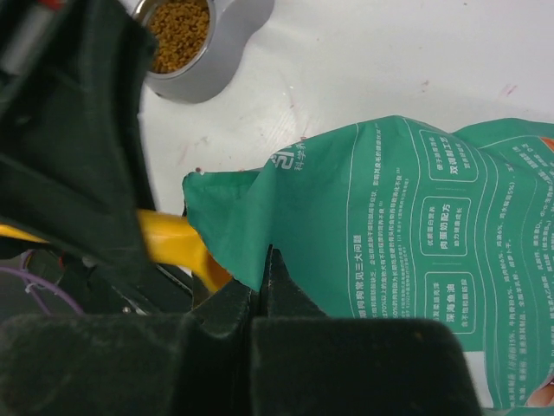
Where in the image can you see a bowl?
209,77

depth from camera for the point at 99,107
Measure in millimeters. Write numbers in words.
one hundred thirty-four millimetres

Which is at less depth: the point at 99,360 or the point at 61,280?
the point at 99,360

